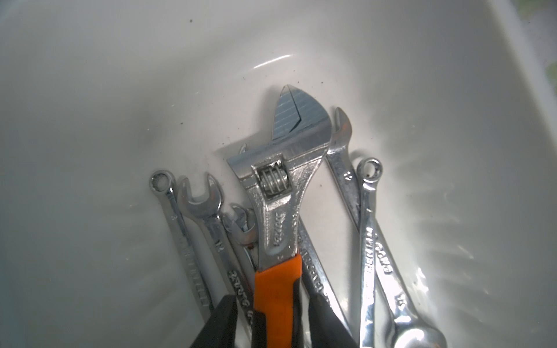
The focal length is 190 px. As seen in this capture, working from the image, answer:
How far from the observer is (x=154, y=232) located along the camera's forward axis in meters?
0.119

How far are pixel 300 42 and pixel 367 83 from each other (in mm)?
45

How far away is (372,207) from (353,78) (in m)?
0.071

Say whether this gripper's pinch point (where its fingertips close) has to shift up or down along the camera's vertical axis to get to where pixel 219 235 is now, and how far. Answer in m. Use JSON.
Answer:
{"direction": "up", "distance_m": 0.023}

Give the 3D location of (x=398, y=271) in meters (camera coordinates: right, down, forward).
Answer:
(0.072, 0.046, 0.112)

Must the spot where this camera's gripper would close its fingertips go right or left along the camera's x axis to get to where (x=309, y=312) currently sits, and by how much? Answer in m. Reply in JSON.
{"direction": "right", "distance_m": 0.018}

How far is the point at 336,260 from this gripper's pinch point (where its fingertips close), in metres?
0.043

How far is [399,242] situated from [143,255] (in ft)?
0.499

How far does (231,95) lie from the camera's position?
0.381 feet

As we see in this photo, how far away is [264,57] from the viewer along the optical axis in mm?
115

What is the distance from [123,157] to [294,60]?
0.116m

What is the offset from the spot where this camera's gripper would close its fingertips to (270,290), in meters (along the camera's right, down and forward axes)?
(-0.001, -0.002, 0.002)

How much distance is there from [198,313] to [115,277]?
5.5 centimetres

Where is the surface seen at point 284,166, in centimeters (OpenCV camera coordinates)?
(0.7, -1.0, 10.4)

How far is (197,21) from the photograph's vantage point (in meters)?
0.117

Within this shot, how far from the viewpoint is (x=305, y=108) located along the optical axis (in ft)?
0.353

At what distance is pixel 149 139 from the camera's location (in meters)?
0.119

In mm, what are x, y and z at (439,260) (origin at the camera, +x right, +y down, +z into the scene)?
(95, 39, 111)

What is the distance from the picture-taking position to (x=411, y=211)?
112mm

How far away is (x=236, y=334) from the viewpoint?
110 millimetres

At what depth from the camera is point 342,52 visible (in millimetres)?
114
